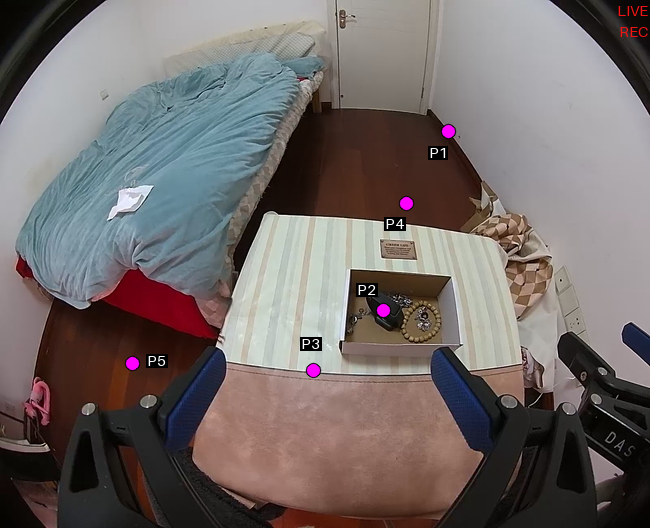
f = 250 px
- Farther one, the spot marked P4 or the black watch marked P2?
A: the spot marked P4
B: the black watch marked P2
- A
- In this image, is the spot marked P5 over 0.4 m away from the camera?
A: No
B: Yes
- B
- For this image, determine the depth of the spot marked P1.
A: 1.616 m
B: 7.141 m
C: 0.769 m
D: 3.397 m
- A
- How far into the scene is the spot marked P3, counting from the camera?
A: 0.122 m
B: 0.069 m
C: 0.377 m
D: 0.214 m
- C
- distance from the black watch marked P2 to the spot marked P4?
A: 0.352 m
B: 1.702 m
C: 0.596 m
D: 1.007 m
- D
